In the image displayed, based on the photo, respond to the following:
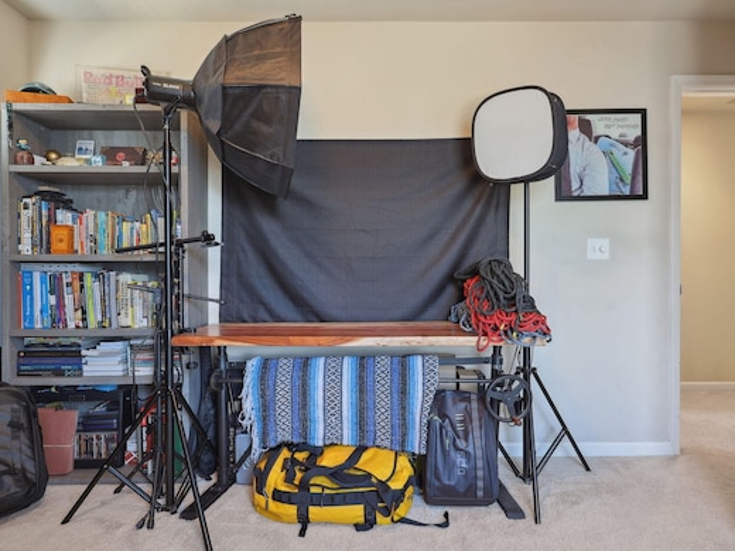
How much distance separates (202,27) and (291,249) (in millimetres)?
1307

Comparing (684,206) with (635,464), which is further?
(684,206)

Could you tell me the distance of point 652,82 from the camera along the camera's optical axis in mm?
2546

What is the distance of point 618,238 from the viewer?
255 centimetres

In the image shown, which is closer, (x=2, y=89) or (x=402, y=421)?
(x=402, y=421)

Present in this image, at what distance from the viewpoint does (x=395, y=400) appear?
78.5 inches

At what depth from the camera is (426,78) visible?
8.37 feet

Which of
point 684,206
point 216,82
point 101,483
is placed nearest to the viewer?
point 216,82

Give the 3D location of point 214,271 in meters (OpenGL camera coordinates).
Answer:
(-0.83, 0.02, -2.53)

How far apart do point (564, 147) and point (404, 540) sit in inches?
67.4

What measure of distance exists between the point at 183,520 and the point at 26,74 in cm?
244

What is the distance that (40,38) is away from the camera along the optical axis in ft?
8.40

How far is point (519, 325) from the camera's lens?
190cm

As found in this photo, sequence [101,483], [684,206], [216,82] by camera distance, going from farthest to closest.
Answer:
[684,206], [101,483], [216,82]

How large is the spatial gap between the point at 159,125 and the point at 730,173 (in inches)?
180

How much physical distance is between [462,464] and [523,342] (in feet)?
1.95

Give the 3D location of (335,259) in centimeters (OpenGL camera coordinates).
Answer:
(-17, 9, -251)

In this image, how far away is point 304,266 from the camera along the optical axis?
8.21 ft

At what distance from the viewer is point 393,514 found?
1.84 m

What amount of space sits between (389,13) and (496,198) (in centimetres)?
113

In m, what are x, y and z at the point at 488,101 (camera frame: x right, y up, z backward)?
(0.56, 0.81, -2.17)

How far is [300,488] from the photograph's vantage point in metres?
1.86

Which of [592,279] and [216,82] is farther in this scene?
[592,279]
